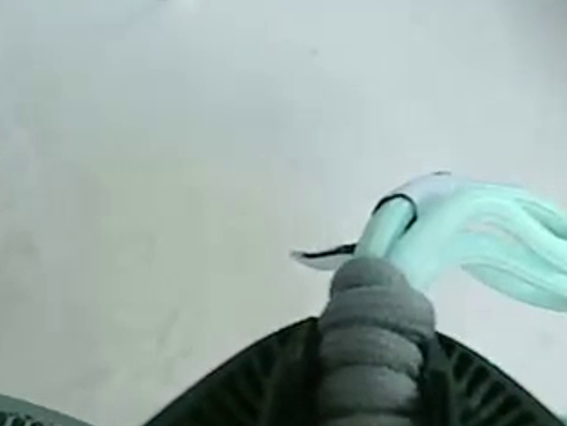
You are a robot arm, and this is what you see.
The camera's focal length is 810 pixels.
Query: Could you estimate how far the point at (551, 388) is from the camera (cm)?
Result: 35.1 centimetres
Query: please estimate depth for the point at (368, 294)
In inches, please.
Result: 5.0 inches
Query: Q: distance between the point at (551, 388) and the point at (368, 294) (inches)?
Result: 10.1 inches
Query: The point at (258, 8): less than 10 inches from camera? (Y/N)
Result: N
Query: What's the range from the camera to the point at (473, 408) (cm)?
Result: 11.2 centimetres
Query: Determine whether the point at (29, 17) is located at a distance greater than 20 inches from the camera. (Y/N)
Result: N
